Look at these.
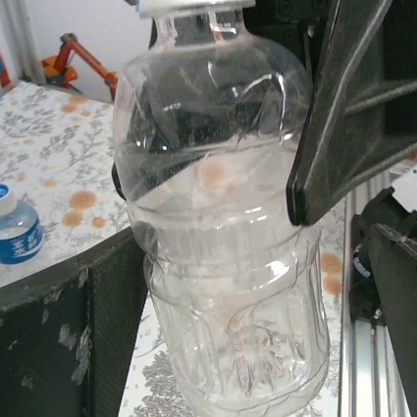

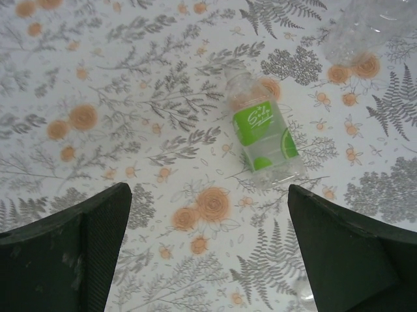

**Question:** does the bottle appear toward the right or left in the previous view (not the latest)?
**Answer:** left

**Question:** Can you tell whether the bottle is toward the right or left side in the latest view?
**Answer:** right

